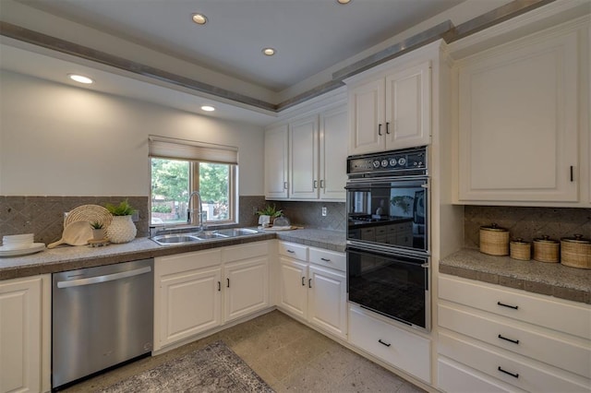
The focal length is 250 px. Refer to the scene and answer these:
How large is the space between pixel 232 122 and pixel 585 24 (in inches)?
124

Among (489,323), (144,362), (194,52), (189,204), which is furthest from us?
(189,204)

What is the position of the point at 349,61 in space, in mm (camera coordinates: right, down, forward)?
(563, -1409, 2594)

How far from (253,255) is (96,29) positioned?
2.44 m

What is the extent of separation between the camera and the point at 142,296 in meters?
2.03

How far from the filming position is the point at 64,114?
7.30ft

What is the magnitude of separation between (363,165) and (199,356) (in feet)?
7.04

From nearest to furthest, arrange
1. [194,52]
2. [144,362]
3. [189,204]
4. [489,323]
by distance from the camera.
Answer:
[489,323] < [144,362] < [194,52] < [189,204]

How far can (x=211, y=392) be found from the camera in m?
1.75

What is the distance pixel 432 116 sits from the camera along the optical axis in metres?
1.72

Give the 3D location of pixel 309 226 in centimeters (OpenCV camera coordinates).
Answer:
(19, 40, 336)

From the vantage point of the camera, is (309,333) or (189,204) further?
(189,204)

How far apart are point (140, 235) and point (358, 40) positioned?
2.89 m

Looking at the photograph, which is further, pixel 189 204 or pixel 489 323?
pixel 189 204

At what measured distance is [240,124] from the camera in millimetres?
3414

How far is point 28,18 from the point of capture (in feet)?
5.97

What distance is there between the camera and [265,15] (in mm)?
1923

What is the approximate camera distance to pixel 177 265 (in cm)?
220

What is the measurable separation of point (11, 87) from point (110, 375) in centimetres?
241

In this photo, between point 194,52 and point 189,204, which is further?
point 189,204

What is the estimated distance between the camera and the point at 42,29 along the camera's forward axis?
1874mm

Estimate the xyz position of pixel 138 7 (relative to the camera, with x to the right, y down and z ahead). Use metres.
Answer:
(-1.16, -1.40, 1.84)

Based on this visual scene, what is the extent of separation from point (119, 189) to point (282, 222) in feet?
5.93
